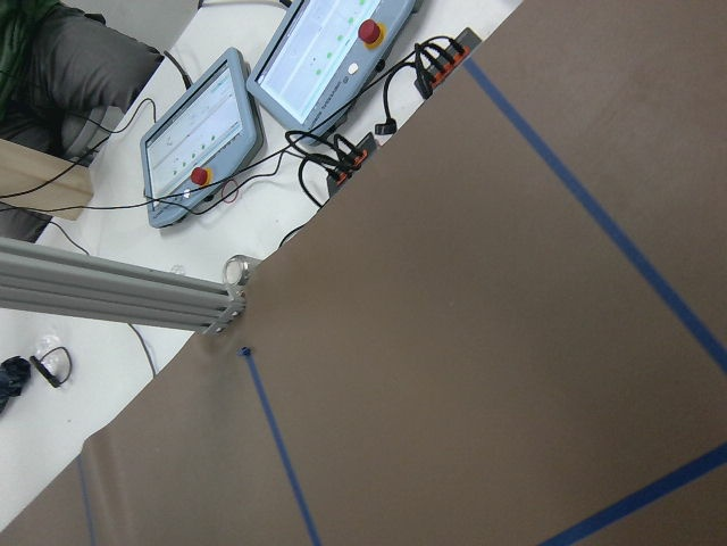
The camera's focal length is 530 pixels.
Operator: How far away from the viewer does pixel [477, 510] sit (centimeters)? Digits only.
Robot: 43.9
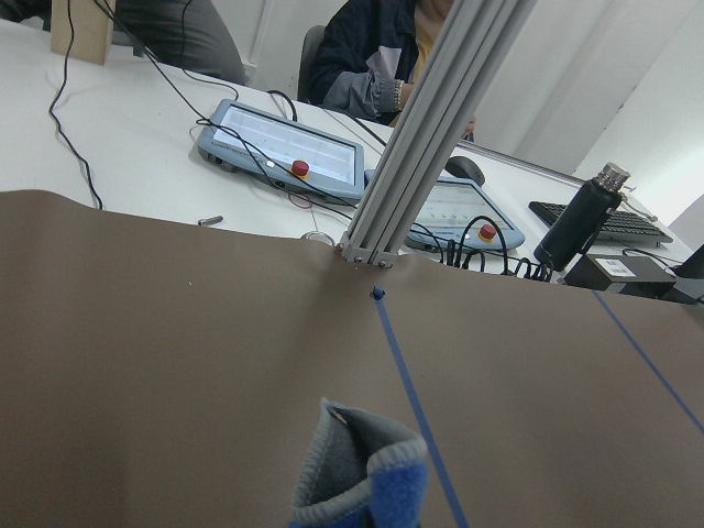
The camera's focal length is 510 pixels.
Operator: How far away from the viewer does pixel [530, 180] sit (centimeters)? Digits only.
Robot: 139.9
